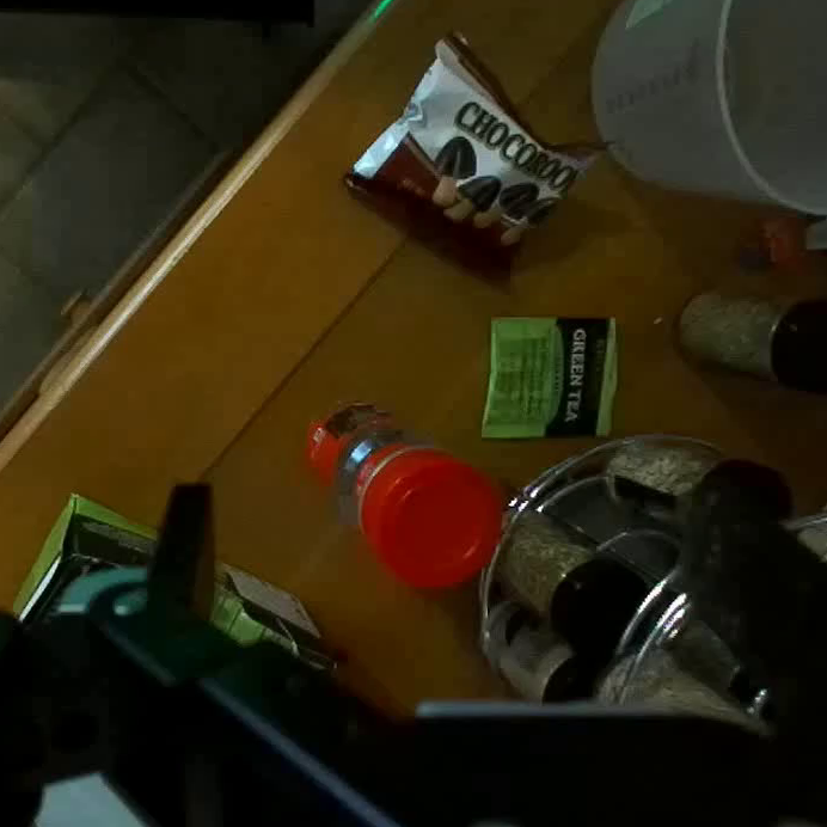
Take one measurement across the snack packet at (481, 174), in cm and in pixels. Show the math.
Physical size ≈ 8.6 cm
Opposite edges: (403, 112), (539, 220)
Size in the image = √((539 − 403)² + (220 − 112)²) = 174 px
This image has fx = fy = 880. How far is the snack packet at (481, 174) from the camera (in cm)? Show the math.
Depth = focal length × physical size / size in the image = 880 × 8.6 / 174 = 43.5 cm
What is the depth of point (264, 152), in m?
0.43
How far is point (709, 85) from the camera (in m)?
0.34
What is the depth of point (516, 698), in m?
0.52
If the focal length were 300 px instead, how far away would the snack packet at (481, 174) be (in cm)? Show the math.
Depth = focal length × physical size / size in the image = 300 × 8.6 / 174 = 14.8 cm
